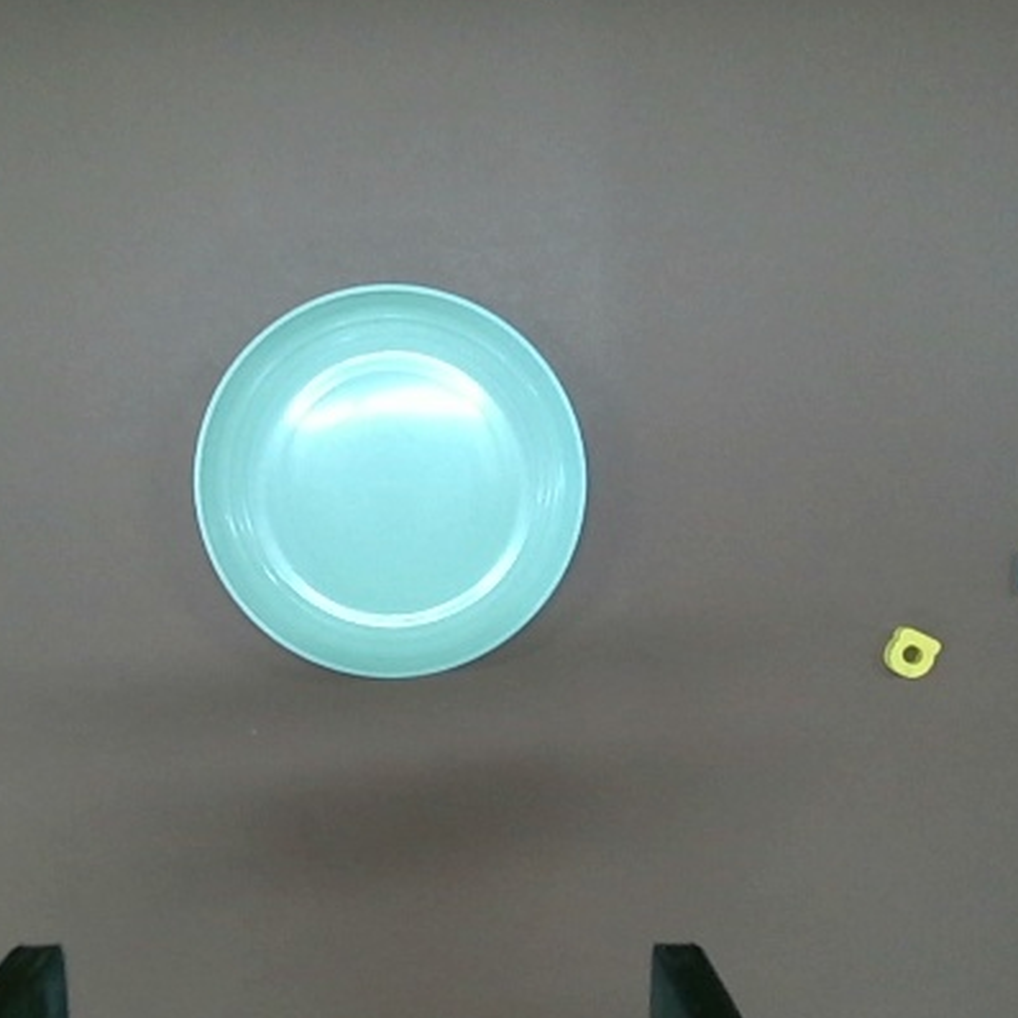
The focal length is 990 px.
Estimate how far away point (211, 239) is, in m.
0.509
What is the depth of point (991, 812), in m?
0.553
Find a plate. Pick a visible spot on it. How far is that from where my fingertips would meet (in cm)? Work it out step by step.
Where the fingertips would meet: pixel (362, 966), depth ~ 16.4 cm
Plate: pixel (392, 471), depth ~ 52.0 cm
Forward = object depth - fingertip depth = 52.0 - 16.4 = 35.6 cm
Right of the fingertips ~ -0.7 cm
Down from the fingertips ~ -12.5 cm
Distance = sqrt(forward**2 + right**2 + down**2) = sqrt(35.6**2 + (-0.7)**2 + (-12.5)**2) = 37.7 cm
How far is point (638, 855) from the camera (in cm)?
55.3
